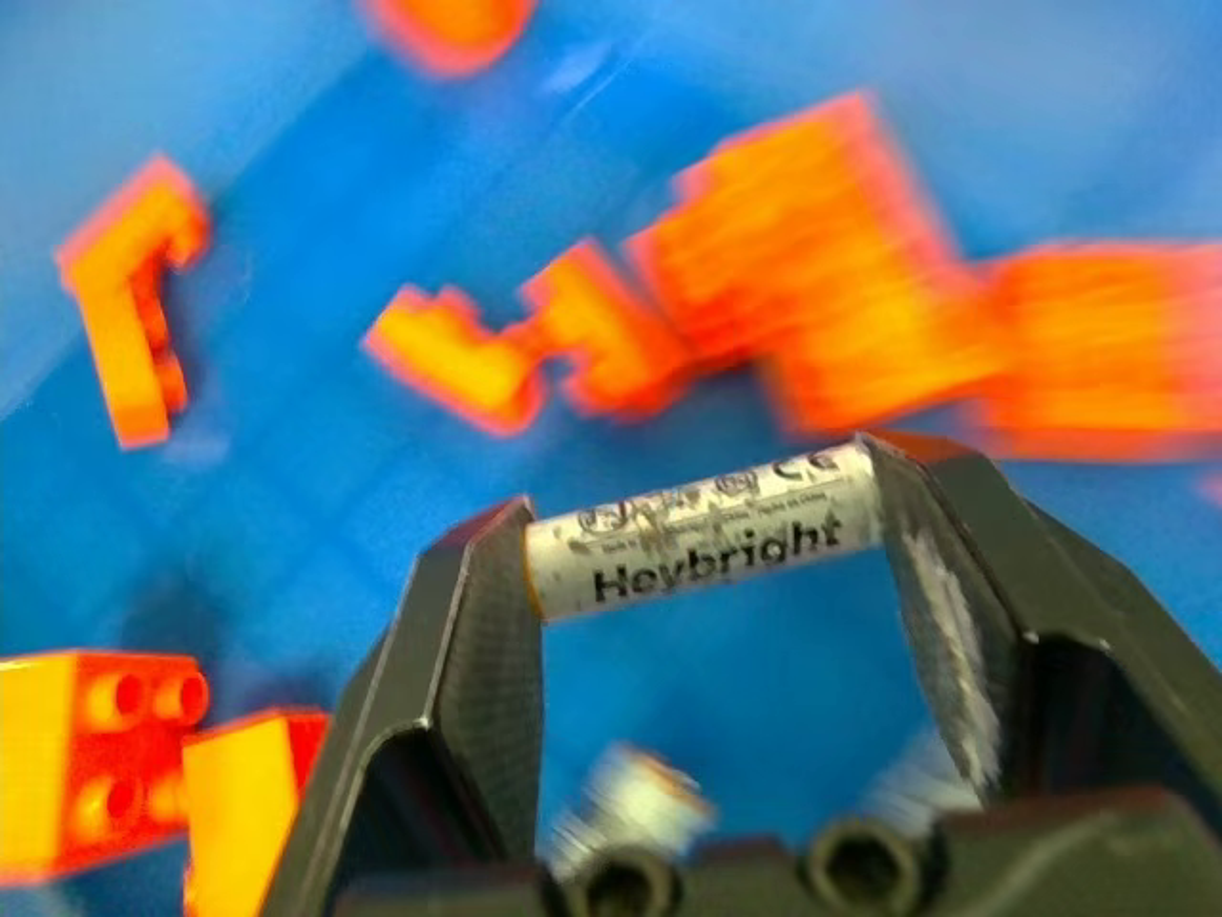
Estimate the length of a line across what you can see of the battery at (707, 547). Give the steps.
Physical span ≈ 1.3 cm
Endpoints: (693, 483), (716, 583)
Span in pixels = √((716 − 693)² + (583 − 483)²) = 103 px
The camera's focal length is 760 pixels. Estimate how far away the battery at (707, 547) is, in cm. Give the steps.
Distance = focal length × physical span / span in pixels = 760 × 1.3 / 103 = 9.6 cm
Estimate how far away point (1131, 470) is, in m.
0.128
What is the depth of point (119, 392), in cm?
17.8
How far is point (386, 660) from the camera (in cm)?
7.0
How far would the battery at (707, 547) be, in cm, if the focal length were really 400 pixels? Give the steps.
Distance = focal length × physical span / span in pixels = 400 × 1.3 / 103 = 5.0 cm
